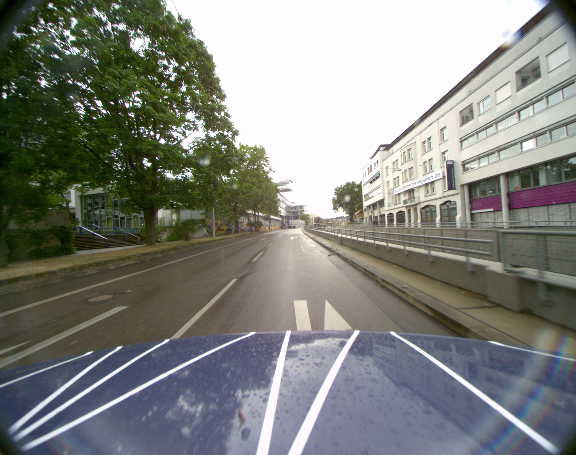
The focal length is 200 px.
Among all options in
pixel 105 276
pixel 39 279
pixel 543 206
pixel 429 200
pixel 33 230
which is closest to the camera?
pixel 39 279

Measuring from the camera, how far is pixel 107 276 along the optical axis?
25.3 ft

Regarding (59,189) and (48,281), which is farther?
(59,189)

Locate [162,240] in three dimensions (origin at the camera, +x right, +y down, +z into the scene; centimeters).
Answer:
(-1670, 141, 2669)

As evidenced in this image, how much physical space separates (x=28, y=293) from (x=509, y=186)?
35.5 meters

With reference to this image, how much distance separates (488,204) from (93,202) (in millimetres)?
59368

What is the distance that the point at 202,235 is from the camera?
33782 millimetres

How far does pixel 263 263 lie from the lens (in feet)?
29.8

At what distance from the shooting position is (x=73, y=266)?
8153mm

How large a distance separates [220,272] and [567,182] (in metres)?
28.1

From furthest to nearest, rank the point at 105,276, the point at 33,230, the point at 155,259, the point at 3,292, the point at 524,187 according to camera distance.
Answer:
the point at 524,187, the point at 33,230, the point at 155,259, the point at 105,276, the point at 3,292

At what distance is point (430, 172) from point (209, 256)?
116ft

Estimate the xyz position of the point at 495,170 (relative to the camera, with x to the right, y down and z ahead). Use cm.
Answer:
(2243, -643, 2195)

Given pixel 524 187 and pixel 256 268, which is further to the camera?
pixel 524 187

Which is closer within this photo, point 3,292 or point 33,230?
point 3,292

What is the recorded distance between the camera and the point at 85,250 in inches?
730

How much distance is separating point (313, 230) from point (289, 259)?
17909mm

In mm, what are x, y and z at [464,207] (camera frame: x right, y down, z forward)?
(22927, -2919, 26423)

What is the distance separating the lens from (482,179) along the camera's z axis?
23.7 meters

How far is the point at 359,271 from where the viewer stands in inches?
256

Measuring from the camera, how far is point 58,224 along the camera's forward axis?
1512 cm

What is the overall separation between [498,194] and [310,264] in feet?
90.1

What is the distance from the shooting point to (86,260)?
997cm
